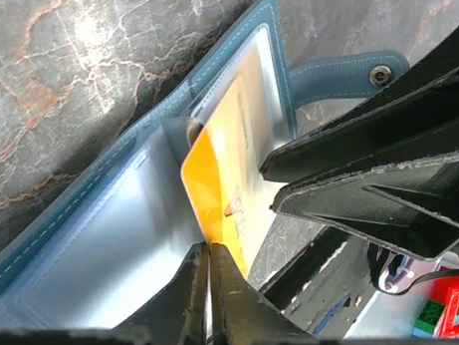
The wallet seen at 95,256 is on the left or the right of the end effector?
left

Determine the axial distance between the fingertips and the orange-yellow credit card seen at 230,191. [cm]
2.3 cm

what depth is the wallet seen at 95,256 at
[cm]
12.7 cm

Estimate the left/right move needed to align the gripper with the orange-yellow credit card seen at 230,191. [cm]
0.8 cm right

